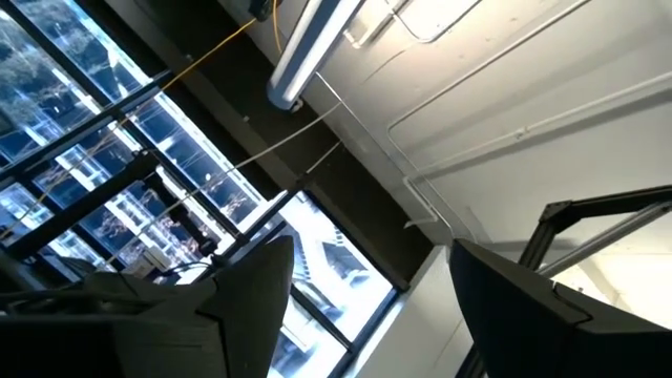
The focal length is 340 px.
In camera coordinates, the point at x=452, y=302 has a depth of 3.6 m.
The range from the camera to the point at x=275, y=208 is 3.3 m.
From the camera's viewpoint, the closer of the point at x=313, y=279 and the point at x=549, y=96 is the point at x=549, y=96.
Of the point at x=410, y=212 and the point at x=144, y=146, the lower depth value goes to the point at x=144, y=146.
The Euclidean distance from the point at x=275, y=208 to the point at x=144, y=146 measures 1.3 m.
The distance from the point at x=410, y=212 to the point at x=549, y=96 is 2.0 m.
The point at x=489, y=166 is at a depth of 2.7 m.
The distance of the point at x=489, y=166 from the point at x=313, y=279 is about 2.0 m.
